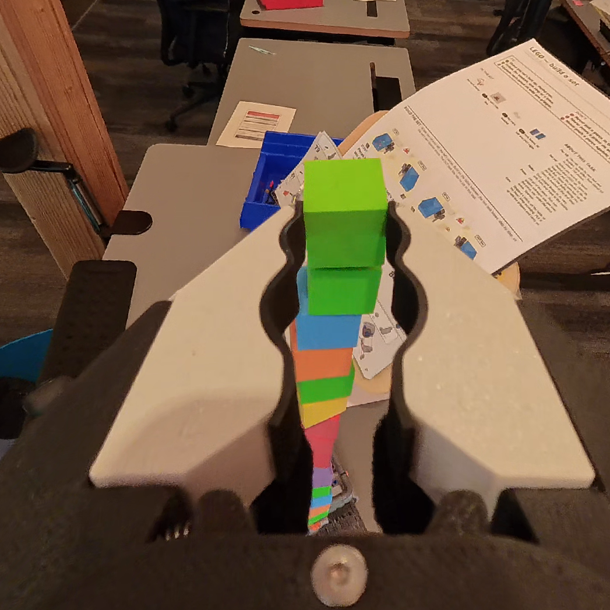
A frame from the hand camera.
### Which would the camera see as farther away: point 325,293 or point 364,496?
Point 364,496 lies farther out.

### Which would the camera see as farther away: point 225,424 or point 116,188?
Point 116,188 lies farther out.

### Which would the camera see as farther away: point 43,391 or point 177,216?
Point 177,216 lies farther out.

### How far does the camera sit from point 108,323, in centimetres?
Maybe 77.4 centimetres.

